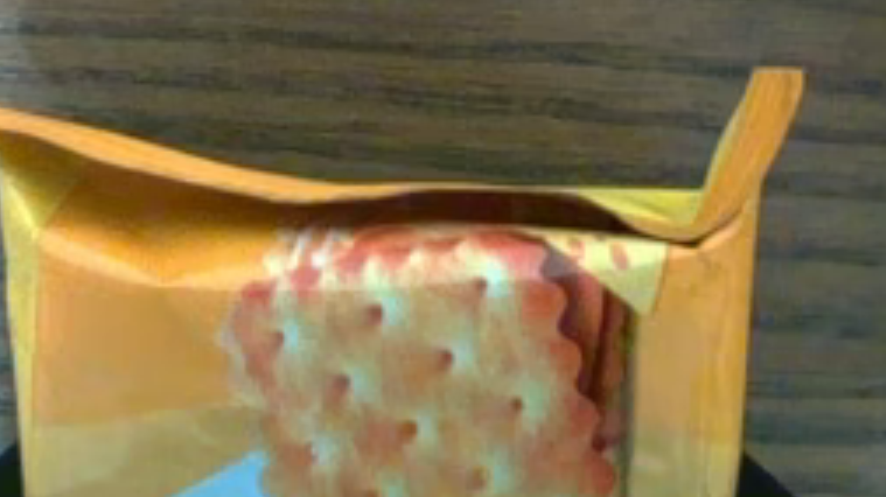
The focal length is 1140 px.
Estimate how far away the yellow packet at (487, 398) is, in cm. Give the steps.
Physical size ≈ 4.9 cm
Edges: (21, 412), (745, 391)
Size in pixels = sqrt((745 - 21)^2 + (412 - 391)^2) = 724 px
Distance = focal length * physical size / size in pixels = 1140 * 4.9 / 724 = 7.7 cm
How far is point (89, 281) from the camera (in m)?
0.077
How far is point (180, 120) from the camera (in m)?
0.098
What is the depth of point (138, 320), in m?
0.076
